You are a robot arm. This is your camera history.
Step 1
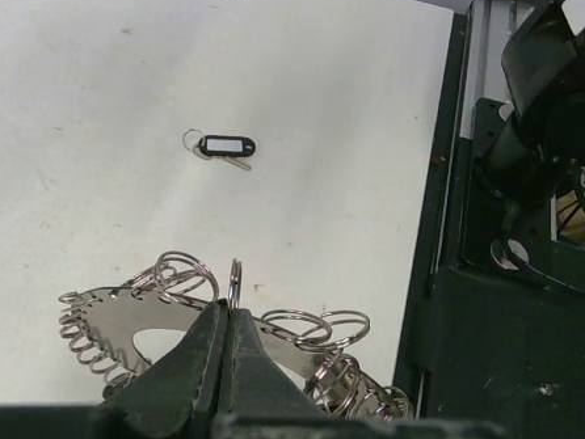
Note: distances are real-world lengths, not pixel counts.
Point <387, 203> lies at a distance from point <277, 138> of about 0.111 metres.
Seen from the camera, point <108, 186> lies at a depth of 0.402 metres.
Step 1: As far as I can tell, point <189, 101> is 0.471 metres from the camera.
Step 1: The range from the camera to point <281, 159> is 0.446 metres.
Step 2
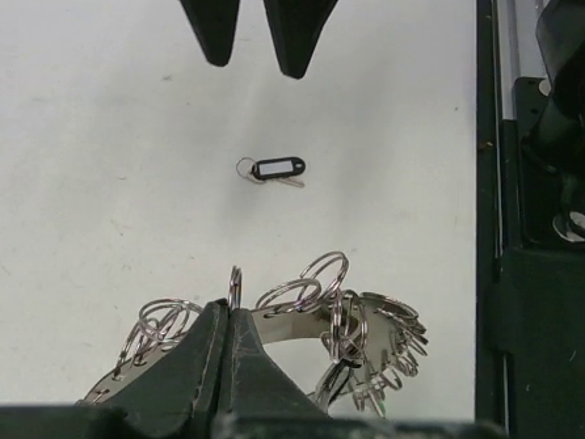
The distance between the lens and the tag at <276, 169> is 0.468 metres.
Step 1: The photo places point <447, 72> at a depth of 0.551 metres.
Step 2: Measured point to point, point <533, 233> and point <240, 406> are 0.391 metres apart.
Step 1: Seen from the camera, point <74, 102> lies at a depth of 0.449 metres.
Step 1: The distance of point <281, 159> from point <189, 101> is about 0.104 metres.
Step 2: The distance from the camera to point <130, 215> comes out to 0.445 metres.
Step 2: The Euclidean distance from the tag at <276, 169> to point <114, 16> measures 0.336 metres.
